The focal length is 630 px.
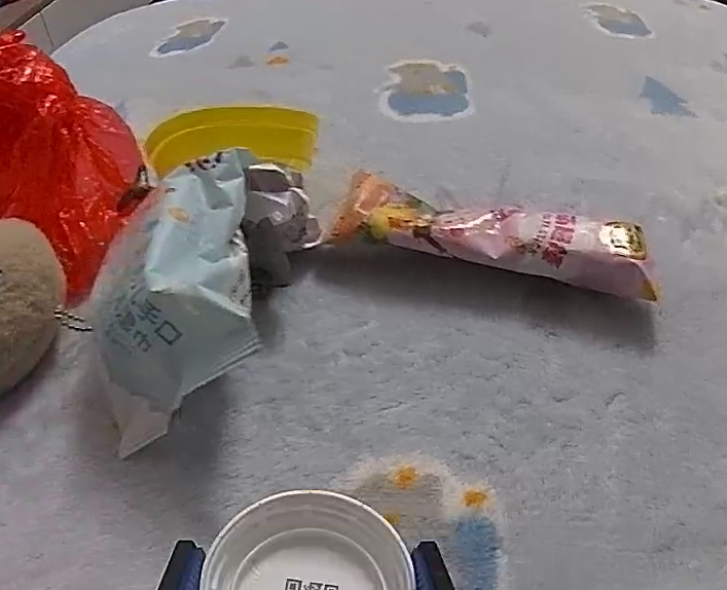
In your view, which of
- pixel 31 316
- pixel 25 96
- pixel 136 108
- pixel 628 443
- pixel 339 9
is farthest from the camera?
pixel 339 9

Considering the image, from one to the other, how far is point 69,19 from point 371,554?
1.368 m

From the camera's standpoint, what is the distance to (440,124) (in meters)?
0.333

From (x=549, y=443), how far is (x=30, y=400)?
185 millimetres

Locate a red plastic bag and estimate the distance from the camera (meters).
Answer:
(33, 147), 0.239 meters

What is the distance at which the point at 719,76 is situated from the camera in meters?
0.390

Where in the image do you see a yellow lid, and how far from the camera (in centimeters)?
(228, 134), 24.0 centimeters

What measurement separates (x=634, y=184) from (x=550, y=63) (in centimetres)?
14.8

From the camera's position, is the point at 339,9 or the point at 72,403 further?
the point at 339,9

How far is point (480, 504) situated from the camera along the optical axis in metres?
0.171

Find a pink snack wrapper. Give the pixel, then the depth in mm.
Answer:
[508, 232], 226 mm

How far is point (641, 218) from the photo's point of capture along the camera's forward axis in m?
0.265

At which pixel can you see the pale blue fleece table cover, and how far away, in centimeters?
(661, 438), 18.2 centimeters

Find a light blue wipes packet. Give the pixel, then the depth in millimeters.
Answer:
[179, 293], 166 millimeters

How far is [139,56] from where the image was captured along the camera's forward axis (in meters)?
0.475

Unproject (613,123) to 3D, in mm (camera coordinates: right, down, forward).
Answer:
(140, -101, 330)

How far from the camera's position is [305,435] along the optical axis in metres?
0.193

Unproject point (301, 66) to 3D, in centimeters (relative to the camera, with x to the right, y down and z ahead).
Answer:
(-3.8, -15.7, 41.0)

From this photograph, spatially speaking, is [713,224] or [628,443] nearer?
[628,443]

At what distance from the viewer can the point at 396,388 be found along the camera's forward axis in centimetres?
20.4

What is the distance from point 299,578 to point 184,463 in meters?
0.087

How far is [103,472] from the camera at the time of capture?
0.614 feet
